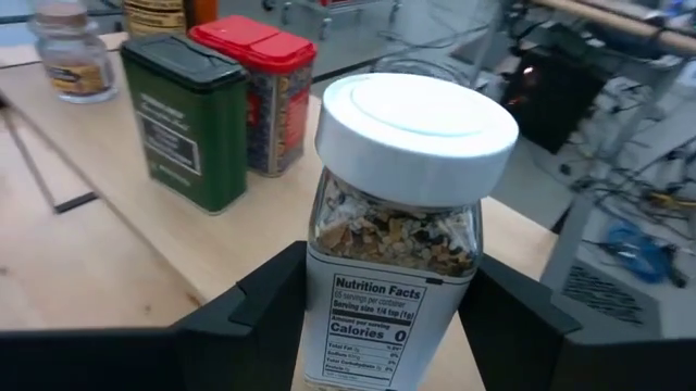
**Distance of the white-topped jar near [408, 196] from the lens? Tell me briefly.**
7.2 centimetres or so.

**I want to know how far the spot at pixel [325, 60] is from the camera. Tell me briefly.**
260.7 centimetres or so.

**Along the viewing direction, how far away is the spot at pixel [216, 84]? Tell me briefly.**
Looks like 16.0 centimetres.

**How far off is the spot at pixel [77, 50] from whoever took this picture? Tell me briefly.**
About 24.3 centimetres.

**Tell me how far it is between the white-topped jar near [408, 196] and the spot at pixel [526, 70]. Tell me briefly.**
Roughly 253.0 centimetres.

